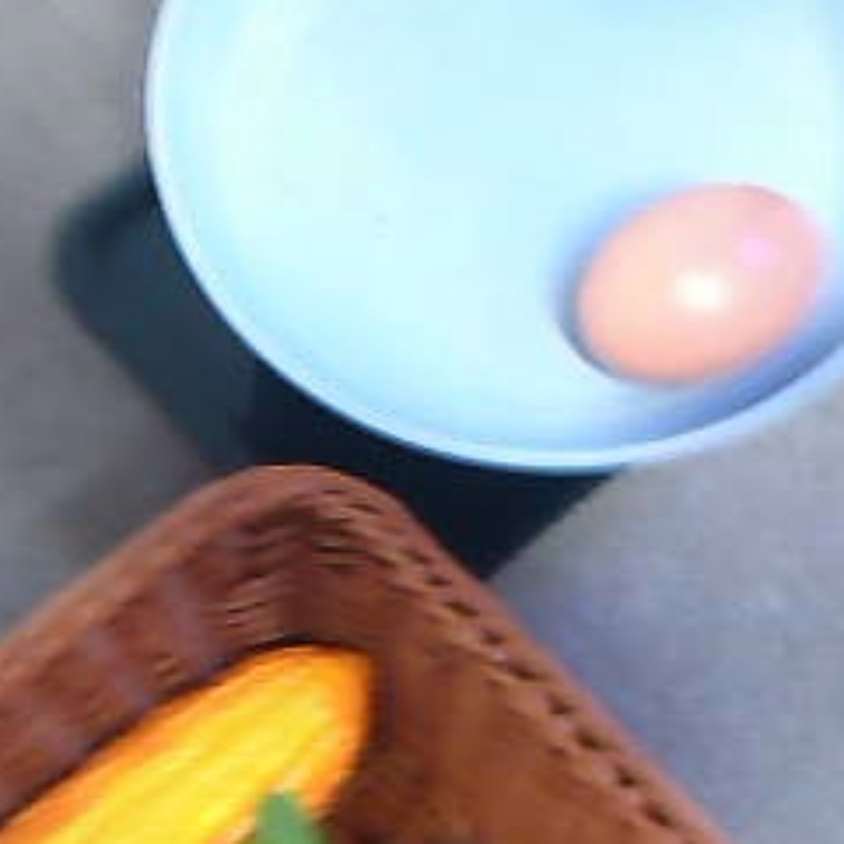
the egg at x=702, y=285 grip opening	5.2 cm
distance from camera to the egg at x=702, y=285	34.3 cm
